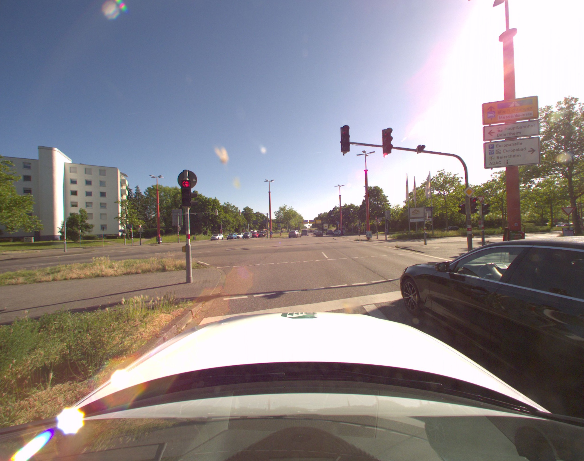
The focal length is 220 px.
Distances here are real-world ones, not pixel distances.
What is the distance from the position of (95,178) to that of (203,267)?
66.1 m

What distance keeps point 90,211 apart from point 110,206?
402cm

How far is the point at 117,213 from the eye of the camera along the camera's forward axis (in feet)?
187

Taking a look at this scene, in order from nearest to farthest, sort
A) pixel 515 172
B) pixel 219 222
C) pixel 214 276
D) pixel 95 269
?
pixel 214 276 < pixel 95 269 < pixel 515 172 < pixel 219 222

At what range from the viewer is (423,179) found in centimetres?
3849

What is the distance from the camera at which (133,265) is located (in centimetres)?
971

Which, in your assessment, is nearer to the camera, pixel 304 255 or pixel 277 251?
pixel 304 255

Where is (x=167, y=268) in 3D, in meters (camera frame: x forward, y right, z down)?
(9.29, -5.47, 1.66)

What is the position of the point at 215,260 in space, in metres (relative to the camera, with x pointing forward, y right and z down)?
(12.07, -4.42, 1.72)

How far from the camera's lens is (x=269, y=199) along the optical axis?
1900 inches

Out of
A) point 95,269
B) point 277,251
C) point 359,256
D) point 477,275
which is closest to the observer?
point 477,275

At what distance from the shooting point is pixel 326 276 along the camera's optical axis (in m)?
7.50

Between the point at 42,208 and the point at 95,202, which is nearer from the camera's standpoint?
the point at 42,208

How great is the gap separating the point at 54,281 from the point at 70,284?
51.2 inches

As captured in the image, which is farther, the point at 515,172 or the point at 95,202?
the point at 95,202

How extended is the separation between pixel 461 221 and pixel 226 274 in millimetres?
83872

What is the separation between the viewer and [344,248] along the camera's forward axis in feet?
58.1

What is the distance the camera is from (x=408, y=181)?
34.7 m

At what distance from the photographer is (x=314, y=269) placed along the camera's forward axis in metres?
8.83

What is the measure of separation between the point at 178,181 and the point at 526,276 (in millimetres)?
7949

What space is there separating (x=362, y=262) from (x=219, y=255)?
9086mm

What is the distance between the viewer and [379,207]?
62.2 meters

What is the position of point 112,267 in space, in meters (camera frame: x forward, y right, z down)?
(9.88, -8.32, 1.69)
